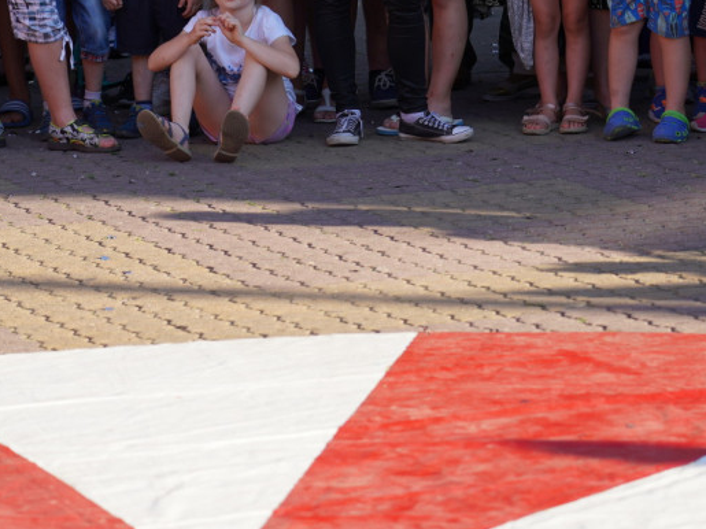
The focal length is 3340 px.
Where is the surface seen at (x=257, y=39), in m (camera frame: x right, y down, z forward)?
(-0.44, -1.03, 15.24)

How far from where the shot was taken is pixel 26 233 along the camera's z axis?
481 inches

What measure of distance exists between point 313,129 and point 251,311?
645 centimetres

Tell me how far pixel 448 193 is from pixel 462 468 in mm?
6190

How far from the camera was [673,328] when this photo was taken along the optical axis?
9291 mm

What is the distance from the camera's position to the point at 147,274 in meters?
11.0

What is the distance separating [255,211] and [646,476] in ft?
19.6

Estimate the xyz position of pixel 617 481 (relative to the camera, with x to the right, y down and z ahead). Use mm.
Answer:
(545, 448, 6885)

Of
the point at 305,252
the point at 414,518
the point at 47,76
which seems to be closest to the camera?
the point at 414,518

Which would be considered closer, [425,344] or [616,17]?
[425,344]

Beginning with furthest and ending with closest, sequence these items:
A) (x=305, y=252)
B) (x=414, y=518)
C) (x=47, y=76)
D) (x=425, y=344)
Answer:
(x=47, y=76) → (x=305, y=252) → (x=425, y=344) → (x=414, y=518)

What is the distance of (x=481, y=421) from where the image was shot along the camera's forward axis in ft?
25.4

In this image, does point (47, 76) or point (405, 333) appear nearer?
point (405, 333)

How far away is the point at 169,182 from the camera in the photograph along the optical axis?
1394cm

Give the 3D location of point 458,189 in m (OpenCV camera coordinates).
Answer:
(0.43, -0.30, 13.44)

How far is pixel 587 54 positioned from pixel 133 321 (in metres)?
6.48

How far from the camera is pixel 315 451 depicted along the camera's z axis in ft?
24.4

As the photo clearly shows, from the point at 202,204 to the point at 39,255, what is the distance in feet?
5.34

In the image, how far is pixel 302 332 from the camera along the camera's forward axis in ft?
31.2

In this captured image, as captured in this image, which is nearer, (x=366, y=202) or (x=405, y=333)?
(x=405, y=333)

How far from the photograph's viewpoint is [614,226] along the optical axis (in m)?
12.0

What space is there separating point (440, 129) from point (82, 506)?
28.7 ft

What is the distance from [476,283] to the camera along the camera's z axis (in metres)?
10.5
